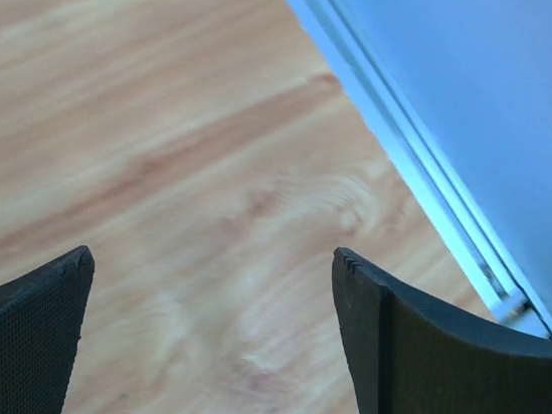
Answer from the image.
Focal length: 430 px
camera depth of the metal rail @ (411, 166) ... 33.7 centimeters
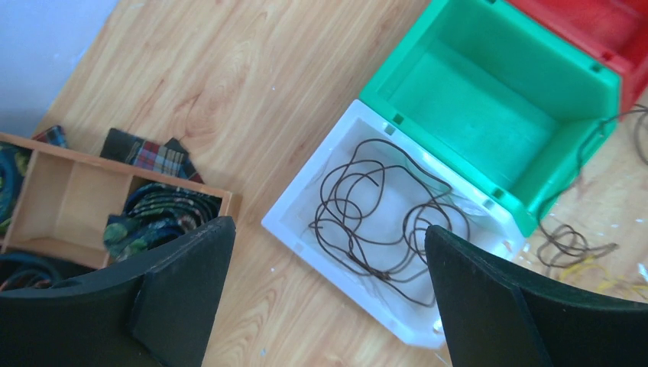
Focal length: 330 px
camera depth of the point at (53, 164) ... 30.1 centimeters
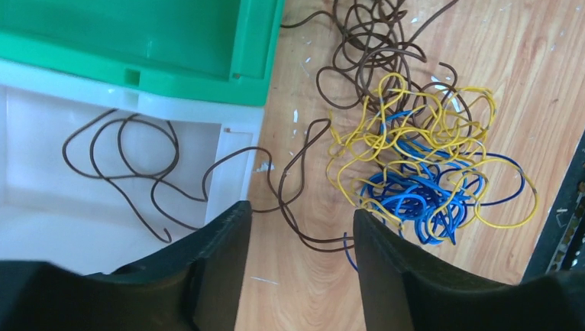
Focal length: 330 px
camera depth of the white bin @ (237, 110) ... 17.2 centimeters
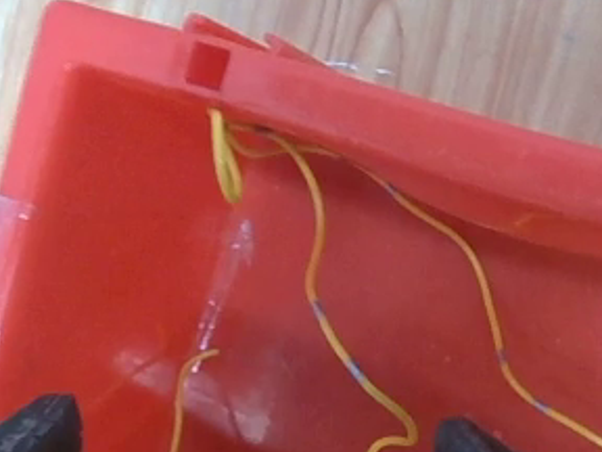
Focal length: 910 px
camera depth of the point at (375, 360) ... 21.3 centimeters
